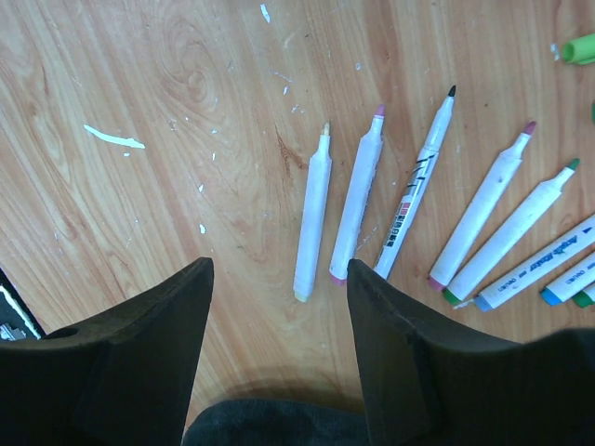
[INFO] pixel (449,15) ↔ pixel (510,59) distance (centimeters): 4.1
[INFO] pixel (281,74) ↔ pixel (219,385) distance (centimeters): 22.5
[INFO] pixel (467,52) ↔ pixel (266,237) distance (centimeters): 15.2
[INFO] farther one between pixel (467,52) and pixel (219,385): pixel (219,385)
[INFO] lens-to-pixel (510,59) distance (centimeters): 18.9
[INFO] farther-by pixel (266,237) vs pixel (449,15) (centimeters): 4.6
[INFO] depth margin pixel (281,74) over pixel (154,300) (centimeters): 9.4
